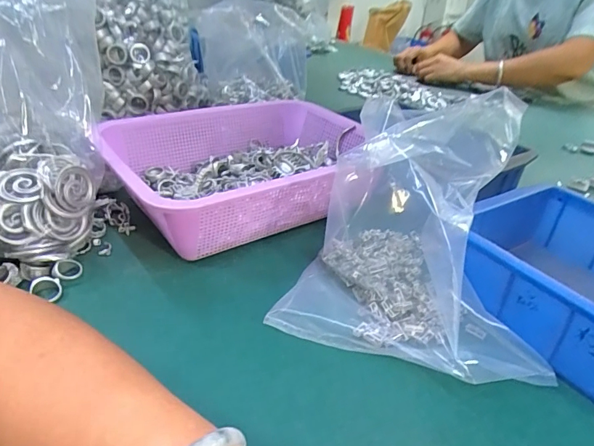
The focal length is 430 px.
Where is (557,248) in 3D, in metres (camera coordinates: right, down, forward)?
(0.277, 0.027, 0.458)

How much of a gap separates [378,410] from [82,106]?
0.338m

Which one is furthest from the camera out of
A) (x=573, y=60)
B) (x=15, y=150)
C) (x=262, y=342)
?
(x=573, y=60)

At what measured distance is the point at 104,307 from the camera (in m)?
0.352

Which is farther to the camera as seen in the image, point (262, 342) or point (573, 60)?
point (573, 60)

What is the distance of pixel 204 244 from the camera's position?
15.59 inches

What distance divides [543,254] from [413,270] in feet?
0.613

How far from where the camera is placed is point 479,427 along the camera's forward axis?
0.933 ft

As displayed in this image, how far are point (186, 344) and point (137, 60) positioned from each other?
1.274 ft

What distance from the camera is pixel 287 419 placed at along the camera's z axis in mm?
279

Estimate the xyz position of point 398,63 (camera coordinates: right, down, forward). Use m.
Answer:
(0.264, -0.417, 1.127)

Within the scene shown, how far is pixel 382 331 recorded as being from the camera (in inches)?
13.67

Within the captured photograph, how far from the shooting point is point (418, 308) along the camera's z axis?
362 millimetres

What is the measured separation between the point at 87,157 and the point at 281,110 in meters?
0.278

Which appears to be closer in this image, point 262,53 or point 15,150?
point 15,150

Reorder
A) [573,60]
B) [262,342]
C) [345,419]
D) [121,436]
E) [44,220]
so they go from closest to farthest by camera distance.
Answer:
[121,436]
[345,419]
[262,342]
[44,220]
[573,60]

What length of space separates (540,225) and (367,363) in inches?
10.63

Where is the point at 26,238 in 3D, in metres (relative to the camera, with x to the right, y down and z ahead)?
(-0.224, 0.013, 0.359)

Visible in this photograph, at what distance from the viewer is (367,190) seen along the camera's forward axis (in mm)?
461

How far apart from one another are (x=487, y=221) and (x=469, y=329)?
11.0 centimetres

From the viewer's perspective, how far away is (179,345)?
323 millimetres

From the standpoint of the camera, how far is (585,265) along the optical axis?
0.439 metres

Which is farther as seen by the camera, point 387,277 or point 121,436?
point 387,277
